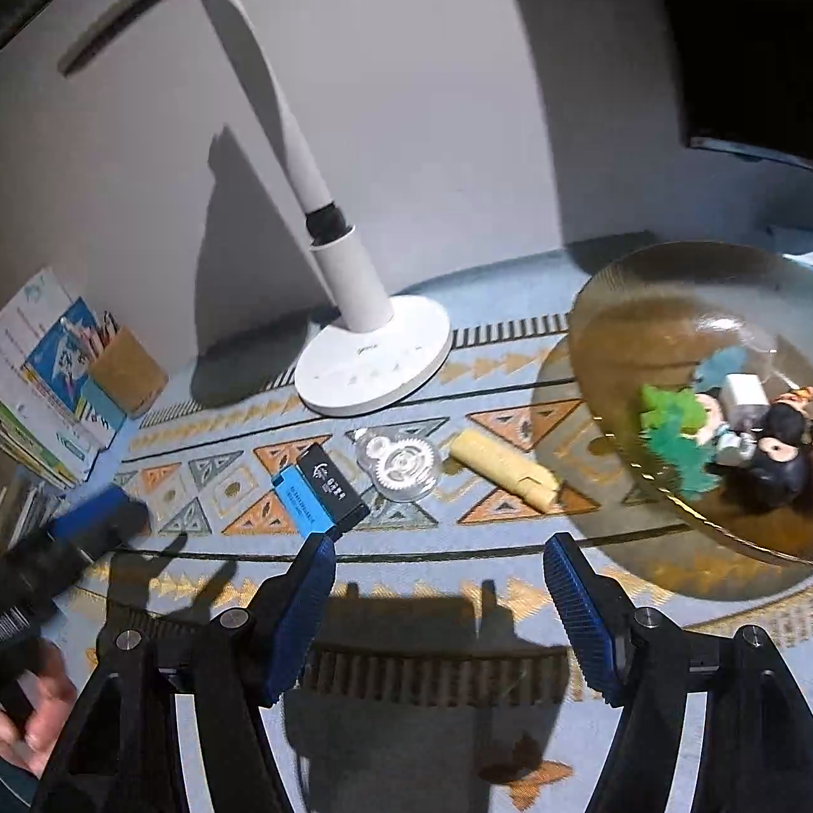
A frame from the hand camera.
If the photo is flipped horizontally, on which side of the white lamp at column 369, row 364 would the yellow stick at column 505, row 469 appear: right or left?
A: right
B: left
B
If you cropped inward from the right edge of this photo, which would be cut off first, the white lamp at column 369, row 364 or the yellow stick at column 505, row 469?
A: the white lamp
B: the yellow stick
B
